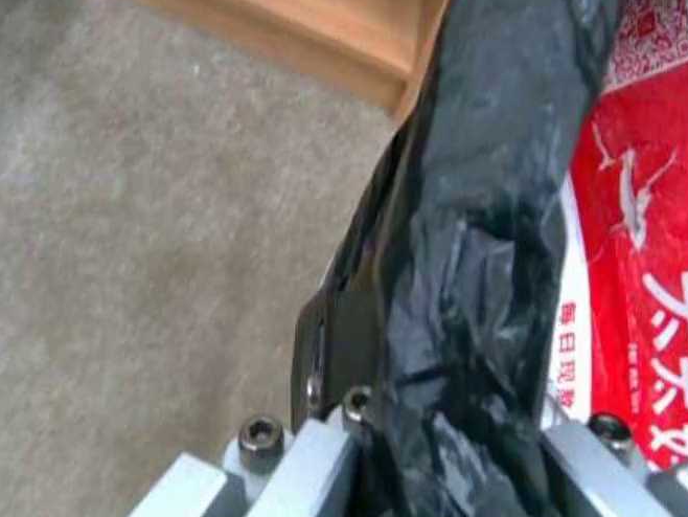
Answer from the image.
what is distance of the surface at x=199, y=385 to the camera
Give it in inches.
About 19.0 in
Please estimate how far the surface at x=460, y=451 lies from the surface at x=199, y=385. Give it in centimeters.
About 44.4 cm
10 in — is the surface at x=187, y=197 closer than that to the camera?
No
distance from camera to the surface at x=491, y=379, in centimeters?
About 7.4 cm
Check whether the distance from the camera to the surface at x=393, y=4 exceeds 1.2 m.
No
